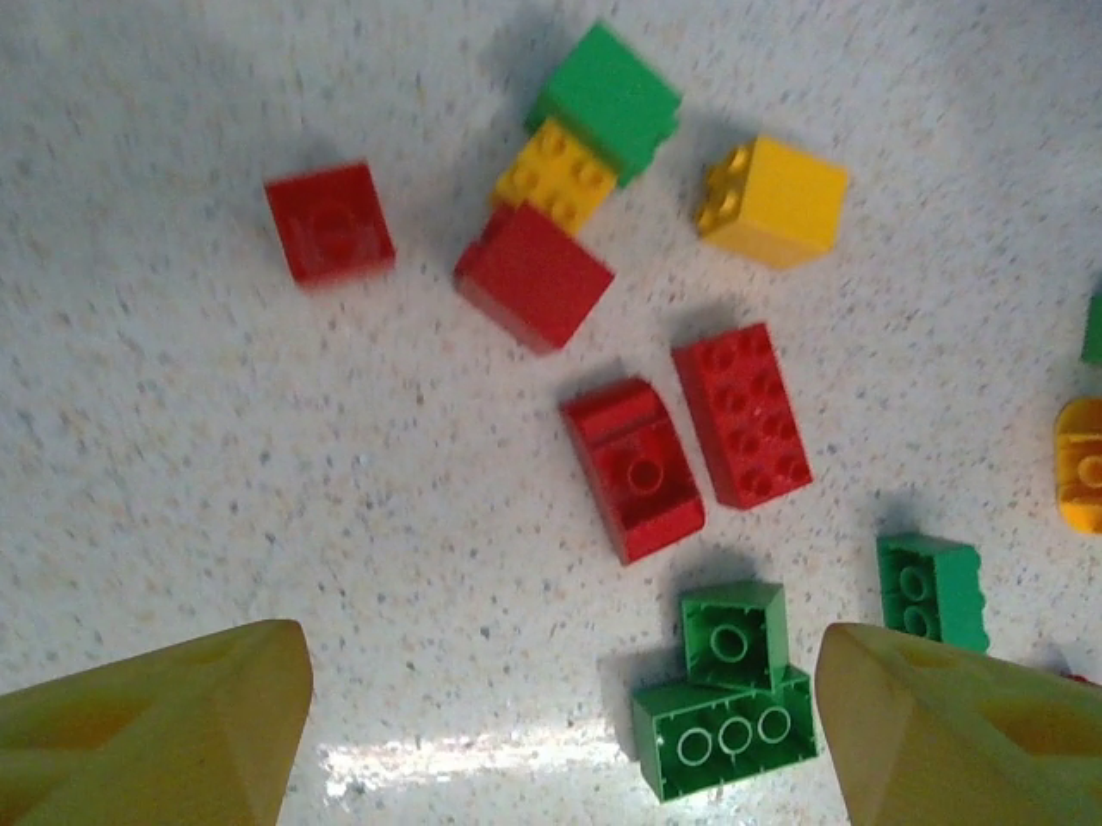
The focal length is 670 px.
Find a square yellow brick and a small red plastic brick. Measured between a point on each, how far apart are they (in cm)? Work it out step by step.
Square yellow brick: at (770, 210), depth ~ 23.2 cm
Small red plastic brick: at (736, 396), depth ~ 24.1 cm
Offset across the image ~ 6.5 cm
Depth offset = 24.1 - 23.2 = 0.9 cm
Straight-line distance = sqrt(offset across the image**2 + depth offset**2) = sqrt(6.5**2 + 0.9**2) = 6.6 cm
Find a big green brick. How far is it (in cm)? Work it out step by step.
Location: (606, 95)
Edges: (556, 69), (658, 145)
Size in the image = sqrt((658 - 556)**2 + (145 - 69)**2) = 127 px
Physical size ~ 4.2 cm
Distance from the camera = focal length * physical size / size in the image = 670 * 4.2 / 127 = 22.2 cm
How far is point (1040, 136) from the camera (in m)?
0.300
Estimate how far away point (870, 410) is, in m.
0.278
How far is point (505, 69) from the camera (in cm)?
24.1
